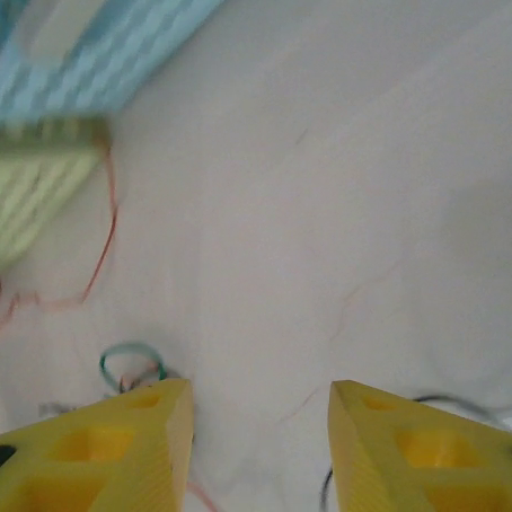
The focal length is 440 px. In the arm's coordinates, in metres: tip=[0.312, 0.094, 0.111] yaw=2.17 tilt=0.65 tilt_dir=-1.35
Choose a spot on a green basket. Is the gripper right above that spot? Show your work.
Green basket: at (9, 201)
Spot straight below the gripper: (406, 279)
Error right in the picture ≈ -0.207 m
Error up in the picture ≈ 0.018 m
Picture right, in the arm's axes = (cos(yaw), sin(yaw)) = (cos(2.17), sin(2.17)) = (-0.564, 0.826)
Picture up, in the arm's axes = (-sin(yaw), cos(yaw)) = (-0.826, -0.564)
Move = error right * picture right + error up * picture up = -0.207 * (-0.564, 0.826) + 0.018 * (-0.826, -0.564) = (0.102, -0.181) m
Target = tip + move = (0.312, 0.094) + (0.102, -0.181) = (0.414, -0.087) m
Length of the move = sqrt(0.102^2 + (-0.181)^2) = 0.208 m
Lined up (within 0.02 m)? 0.208 >= 0.02, so no
